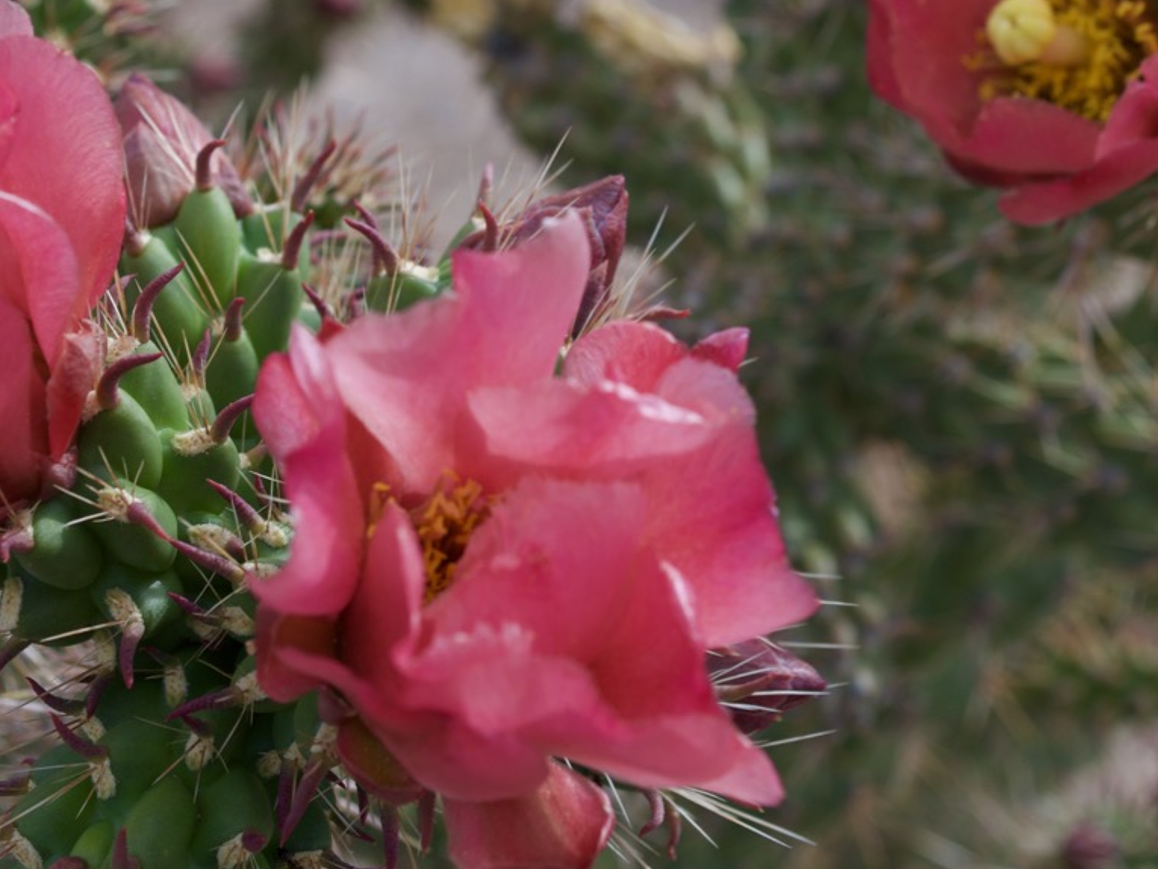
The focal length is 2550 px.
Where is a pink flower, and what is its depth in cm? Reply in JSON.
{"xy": [521, 553], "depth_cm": 25.7}
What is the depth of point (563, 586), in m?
0.26
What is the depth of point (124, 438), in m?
0.29
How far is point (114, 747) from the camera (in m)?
0.29
